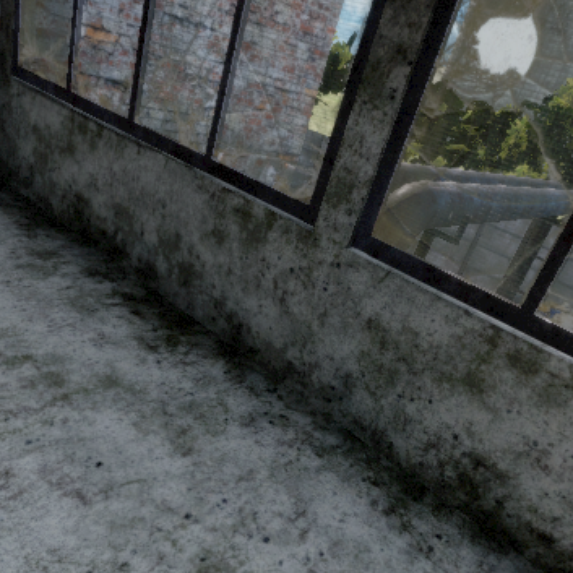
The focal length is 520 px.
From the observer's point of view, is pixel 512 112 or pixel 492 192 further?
pixel 512 112

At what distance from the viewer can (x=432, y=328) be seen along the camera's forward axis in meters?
2.15

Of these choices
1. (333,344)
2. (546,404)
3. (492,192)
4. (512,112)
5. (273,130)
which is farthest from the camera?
(512,112)

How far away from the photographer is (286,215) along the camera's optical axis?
2.61 m

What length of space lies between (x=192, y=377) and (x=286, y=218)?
90cm

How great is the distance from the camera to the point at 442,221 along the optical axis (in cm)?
659

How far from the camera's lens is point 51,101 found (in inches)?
146

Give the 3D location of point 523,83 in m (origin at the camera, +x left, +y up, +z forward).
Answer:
(-33.78, 28.55, 78.13)

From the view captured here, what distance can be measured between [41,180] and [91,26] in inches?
59.7

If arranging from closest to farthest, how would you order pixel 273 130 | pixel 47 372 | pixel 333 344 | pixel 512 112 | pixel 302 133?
pixel 47 372
pixel 333 344
pixel 273 130
pixel 302 133
pixel 512 112

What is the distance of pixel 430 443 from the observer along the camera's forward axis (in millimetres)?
2215

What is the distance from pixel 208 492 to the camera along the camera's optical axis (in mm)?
1860

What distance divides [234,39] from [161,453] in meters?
1.98

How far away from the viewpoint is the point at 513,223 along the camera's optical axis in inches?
825

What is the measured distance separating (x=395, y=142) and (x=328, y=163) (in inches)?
12.6

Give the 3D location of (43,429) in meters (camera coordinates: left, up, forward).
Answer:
(0.93, -0.55, 1.91)

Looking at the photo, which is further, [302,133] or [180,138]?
[302,133]

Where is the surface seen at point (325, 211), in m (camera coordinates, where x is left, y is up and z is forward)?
(-0.17, 0.33, 2.41)

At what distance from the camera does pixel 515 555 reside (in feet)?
6.61

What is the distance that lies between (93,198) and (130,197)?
42cm

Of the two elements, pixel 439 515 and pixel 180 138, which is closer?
pixel 439 515

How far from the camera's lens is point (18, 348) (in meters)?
2.33

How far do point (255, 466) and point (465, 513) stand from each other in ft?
3.01
